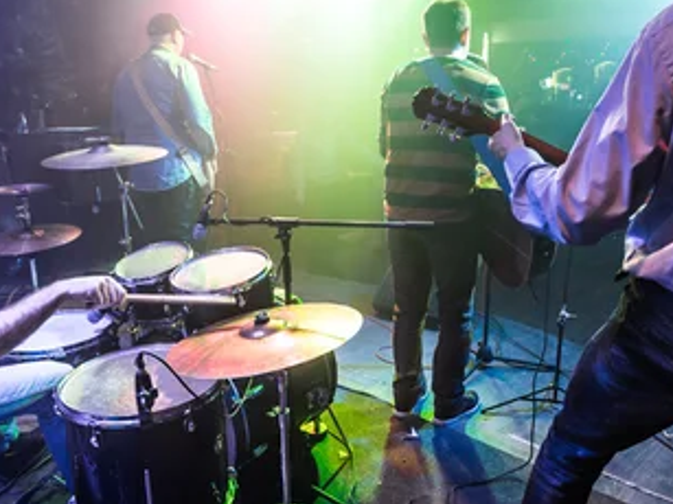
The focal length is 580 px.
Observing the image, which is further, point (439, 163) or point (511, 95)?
point (511, 95)

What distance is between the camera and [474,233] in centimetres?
329

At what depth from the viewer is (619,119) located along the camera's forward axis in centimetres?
138

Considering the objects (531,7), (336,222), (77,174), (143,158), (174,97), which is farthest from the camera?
(531,7)

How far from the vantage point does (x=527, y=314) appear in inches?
211

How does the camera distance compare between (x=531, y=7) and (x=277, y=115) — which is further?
(x=531, y=7)

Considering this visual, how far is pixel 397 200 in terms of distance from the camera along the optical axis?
331cm

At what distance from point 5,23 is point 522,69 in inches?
357

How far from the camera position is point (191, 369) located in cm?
200

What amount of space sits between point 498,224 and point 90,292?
2374 mm

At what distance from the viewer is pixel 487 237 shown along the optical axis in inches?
137

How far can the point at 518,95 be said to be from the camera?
1119cm

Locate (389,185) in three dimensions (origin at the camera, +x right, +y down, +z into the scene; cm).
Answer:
(32, -40, 339)

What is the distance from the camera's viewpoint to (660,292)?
4.98 feet

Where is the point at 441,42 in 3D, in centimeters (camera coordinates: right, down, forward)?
(60, -118, 316)

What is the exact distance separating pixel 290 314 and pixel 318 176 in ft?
26.3

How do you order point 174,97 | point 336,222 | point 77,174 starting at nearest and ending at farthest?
point 336,222 → point 174,97 → point 77,174

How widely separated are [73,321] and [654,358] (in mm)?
2717

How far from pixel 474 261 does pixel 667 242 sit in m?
1.91

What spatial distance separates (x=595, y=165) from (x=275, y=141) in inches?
324

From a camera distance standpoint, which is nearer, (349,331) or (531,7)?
(349,331)

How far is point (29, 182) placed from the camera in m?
6.18

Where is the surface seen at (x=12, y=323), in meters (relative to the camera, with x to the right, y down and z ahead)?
(-1.07, 0.23, 1.95)
